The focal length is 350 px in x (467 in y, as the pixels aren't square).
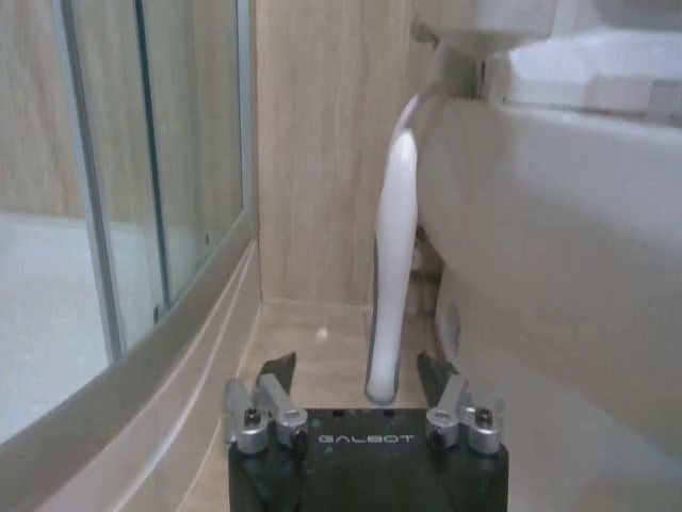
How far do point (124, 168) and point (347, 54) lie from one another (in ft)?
1.770

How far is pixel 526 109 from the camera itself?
1.264ft

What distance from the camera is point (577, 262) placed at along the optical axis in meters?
0.324

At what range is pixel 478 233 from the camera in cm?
47.6

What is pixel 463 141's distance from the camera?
0.490m

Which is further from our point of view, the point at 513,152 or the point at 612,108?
the point at 612,108

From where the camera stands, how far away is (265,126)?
83.4 centimetres

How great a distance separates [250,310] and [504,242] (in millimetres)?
603

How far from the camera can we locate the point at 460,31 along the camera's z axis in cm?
31.7

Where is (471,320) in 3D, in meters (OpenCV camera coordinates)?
(0.240, 0.086, 0.662)

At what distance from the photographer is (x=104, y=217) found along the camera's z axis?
39.3cm

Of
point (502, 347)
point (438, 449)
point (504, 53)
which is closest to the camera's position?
point (438, 449)

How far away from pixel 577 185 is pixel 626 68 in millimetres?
220

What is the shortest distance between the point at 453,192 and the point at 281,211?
480 mm

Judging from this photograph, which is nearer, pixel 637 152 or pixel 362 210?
pixel 637 152

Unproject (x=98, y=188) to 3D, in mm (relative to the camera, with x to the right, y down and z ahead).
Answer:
(-278, -60, 388)

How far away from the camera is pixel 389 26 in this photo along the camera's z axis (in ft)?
2.538

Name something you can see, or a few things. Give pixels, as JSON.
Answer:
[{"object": "toilet brush handle", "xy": [391, 256]}]
